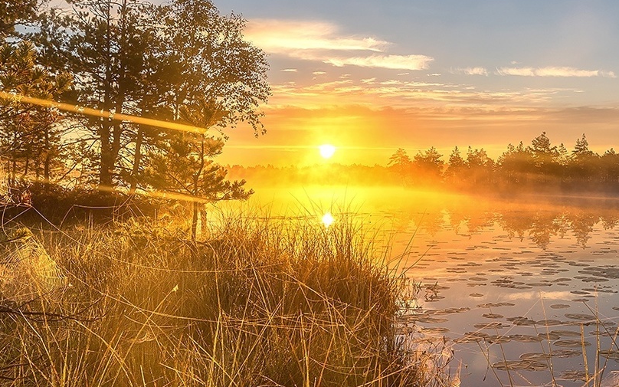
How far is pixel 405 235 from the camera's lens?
17285mm

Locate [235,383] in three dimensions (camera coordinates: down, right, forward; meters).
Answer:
(0.97, -0.36, 3.34)

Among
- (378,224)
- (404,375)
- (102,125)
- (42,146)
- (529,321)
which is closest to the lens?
(42,146)

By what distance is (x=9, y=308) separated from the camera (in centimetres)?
304

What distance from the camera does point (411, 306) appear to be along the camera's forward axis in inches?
323

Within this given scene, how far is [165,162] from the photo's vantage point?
17852 millimetres

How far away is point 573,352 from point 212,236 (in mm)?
5031

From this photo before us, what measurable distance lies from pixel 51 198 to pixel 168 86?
399 inches

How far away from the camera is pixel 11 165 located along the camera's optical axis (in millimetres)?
3340

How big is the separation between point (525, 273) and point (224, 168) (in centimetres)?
956

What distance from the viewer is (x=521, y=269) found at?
10.9 metres

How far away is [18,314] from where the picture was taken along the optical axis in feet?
9.16

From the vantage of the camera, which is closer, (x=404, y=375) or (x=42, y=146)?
(x=42, y=146)

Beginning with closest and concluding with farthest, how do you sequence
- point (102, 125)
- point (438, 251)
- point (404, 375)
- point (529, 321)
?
point (404, 375) → point (529, 321) → point (438, 251) → point (102, 125)

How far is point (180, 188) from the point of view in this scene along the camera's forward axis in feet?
48.2

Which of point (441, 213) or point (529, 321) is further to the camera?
point (441, 213)

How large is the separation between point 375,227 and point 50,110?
5.98m

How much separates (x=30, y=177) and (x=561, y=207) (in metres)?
33.4

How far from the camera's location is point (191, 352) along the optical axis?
3.85 m

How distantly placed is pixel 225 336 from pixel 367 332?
1422 millimetres

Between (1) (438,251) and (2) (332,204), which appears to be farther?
(1) (438,251)

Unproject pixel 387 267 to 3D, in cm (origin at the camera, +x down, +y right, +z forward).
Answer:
(85, 91, 749)

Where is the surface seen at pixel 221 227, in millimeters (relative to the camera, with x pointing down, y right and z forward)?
(574, -1309, 10571)
